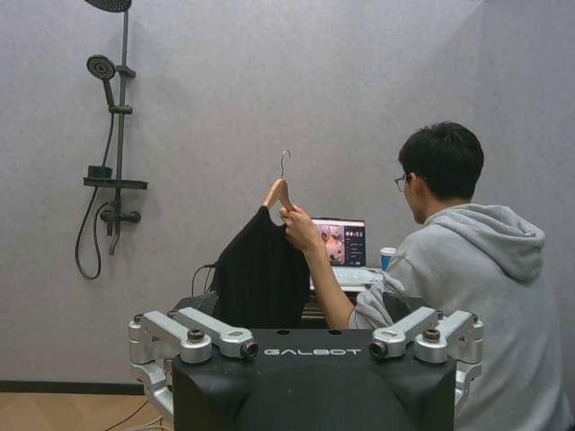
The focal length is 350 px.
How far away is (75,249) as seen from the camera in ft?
5.829

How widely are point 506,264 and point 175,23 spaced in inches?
70.22

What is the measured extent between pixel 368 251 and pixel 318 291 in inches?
42.49

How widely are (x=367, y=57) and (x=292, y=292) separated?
54.99 inches

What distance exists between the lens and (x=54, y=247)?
1.771 m

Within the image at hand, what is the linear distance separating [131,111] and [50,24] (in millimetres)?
588

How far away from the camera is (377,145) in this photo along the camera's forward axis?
72.00 inches

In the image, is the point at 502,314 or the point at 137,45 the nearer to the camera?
the point at 502,314

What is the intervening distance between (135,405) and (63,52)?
5.847 ft

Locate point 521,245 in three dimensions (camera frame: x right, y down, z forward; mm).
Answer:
(481, 55, 713)

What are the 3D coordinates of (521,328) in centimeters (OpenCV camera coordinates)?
(47.3, 21.9, 70.1)

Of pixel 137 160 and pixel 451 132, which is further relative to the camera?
pixel 137 160

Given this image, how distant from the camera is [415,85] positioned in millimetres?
1821

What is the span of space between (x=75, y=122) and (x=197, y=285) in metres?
1.020

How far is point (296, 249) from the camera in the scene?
0.923 meters

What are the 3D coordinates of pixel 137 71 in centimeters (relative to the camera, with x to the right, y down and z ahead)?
(-72.9, -73.4, 175.1)

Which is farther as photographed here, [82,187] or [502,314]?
[82,187]

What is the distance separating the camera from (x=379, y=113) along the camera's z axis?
1.820m

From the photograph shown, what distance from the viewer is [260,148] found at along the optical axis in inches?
70.89

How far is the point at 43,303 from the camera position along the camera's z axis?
1.783 m

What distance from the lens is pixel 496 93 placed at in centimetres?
167.0
